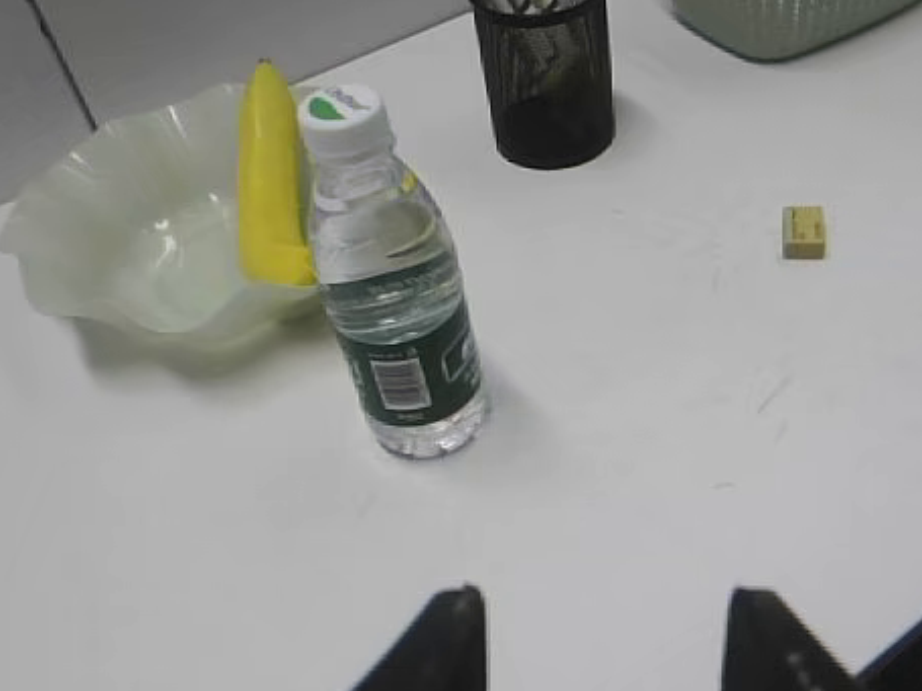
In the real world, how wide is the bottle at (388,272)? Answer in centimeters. 5.4
